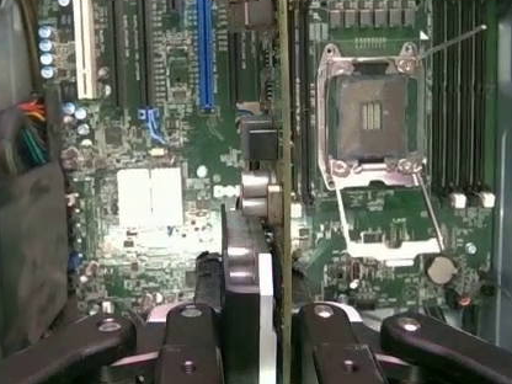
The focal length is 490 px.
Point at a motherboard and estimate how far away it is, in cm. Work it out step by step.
Location: (158, 76)
Edges: (64, 103), (495, 85)
Size in the image = √((495 - 64)² + (103 - 85)²) = 431 px
Physical size ≈ 30.5 cm
Depth = focal length × physical size / size in the image = 490 × 30.5 / 431 = 34.7 cm
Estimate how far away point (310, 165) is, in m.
0.344
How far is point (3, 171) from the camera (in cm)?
27.2
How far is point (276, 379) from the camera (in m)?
0.112
